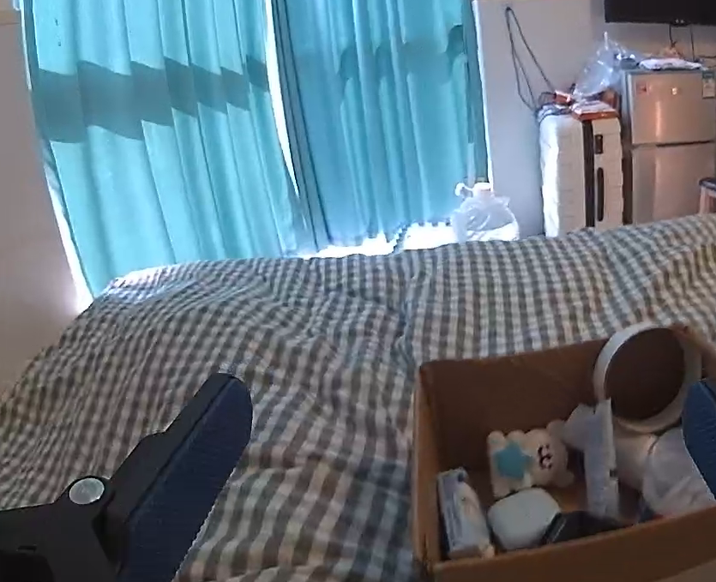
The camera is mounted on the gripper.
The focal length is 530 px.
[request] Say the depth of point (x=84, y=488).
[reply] The z-distance from the camera to point (x=84, y=488) is 75 mm.
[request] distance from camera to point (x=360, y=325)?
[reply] From where the picture was taken, point (x=360, y=325) is about 633 mm away.
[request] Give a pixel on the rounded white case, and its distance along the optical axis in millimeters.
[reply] (x=520, y=519), 331 mm
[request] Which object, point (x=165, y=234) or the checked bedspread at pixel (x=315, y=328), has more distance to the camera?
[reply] Of point (x=165, y=234) and the checked bedspread at pixel (x=315, y=328), the one sitting further away is point (x=165, y=234).
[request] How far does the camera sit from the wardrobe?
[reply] The camera can't see the wardrobe from here.
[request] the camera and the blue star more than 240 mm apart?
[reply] Yes
